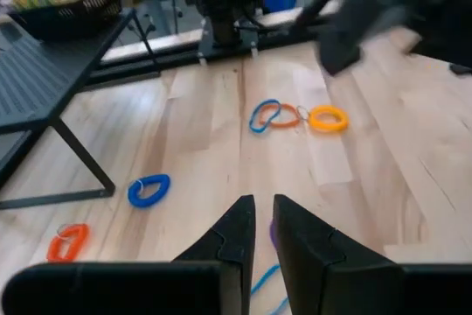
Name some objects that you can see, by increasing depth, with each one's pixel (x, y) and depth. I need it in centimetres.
- orange rubber band: [80, 232]; 34.3 cm
- blue rubber band: [133, 192]; 36.7 cm
- orange rubber band: [343, 122]; 37.4 cm
- black basket: [81, 18]; 41.5 cm

